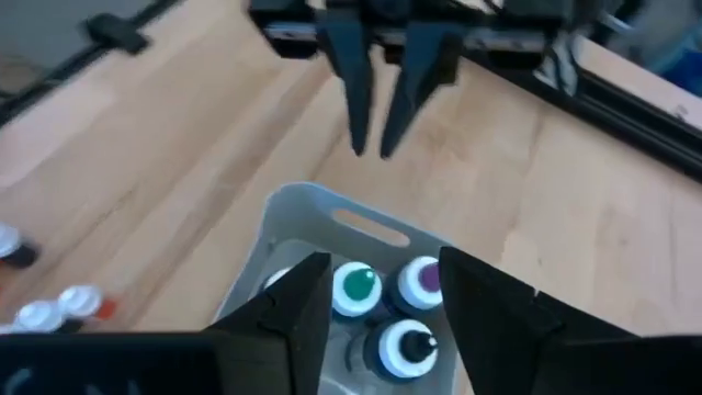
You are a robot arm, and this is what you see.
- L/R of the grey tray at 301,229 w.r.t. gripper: Left.
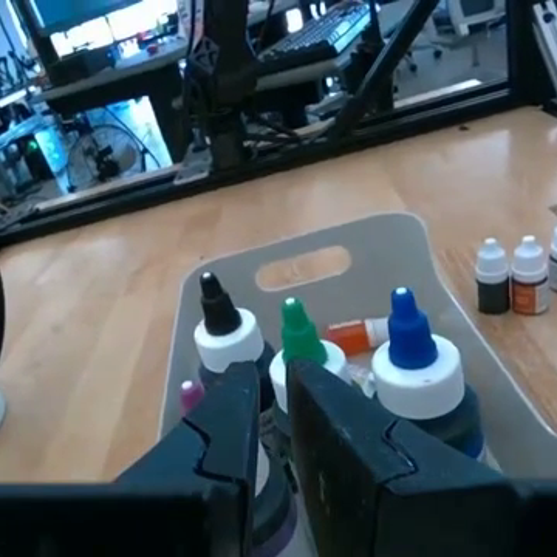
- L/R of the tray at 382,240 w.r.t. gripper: Right.
